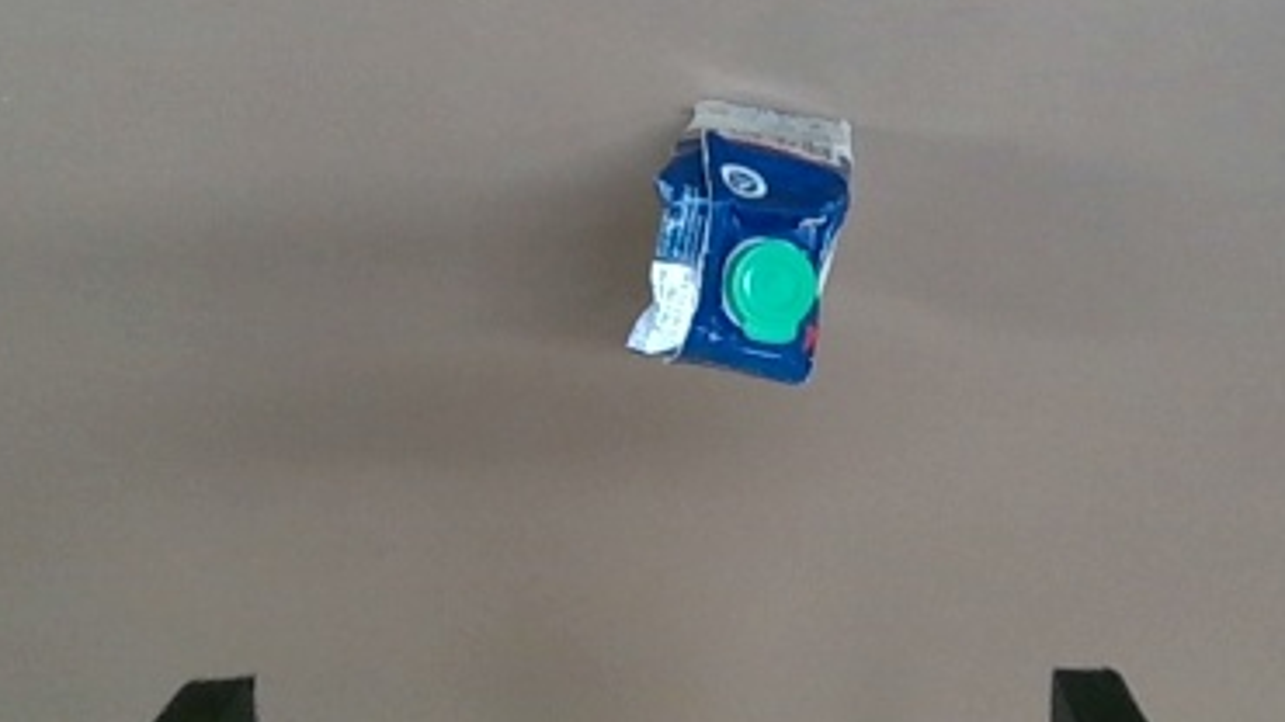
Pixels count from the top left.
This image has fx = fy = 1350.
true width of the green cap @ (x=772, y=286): 32 millimeters
